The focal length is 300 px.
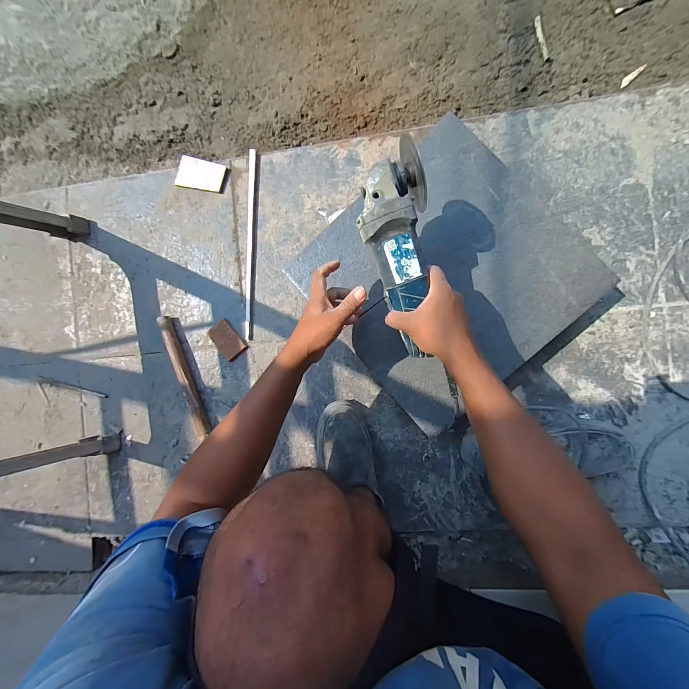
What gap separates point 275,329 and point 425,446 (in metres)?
0.386

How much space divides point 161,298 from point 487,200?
674 mm

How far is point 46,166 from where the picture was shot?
2.455 ft

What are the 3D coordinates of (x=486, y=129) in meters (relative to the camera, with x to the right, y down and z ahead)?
(0.280, -0.423, 0.582)

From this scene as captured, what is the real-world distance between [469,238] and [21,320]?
3.267 ft

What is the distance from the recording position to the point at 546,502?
0.290 m

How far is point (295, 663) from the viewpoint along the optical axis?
146 mm

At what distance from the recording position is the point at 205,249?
0.645m

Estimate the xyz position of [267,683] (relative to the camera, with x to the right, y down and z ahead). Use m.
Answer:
(-0.037, 0.164, 0.143)

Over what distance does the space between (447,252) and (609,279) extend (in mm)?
259

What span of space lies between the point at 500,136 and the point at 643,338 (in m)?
0.469

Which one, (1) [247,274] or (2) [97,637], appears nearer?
(2) [97,637]

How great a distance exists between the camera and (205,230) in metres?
0.645

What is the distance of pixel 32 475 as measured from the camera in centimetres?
69.3

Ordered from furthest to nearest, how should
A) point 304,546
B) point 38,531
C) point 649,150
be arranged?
1. point 38,531
2. point 649,150
3. point 304,546

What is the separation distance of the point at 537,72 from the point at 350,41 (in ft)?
1.379

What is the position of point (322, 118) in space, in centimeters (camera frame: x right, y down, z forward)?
(-4.9, -50.6, 66.2)

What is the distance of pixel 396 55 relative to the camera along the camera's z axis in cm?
65.0

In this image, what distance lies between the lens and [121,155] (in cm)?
71.8

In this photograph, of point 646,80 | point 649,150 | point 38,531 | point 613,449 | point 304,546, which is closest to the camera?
point 304,546

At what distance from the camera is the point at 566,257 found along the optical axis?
482mm

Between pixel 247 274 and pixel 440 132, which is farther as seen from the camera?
pixel 247 274

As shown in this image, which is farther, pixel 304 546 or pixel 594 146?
pixel 594 146
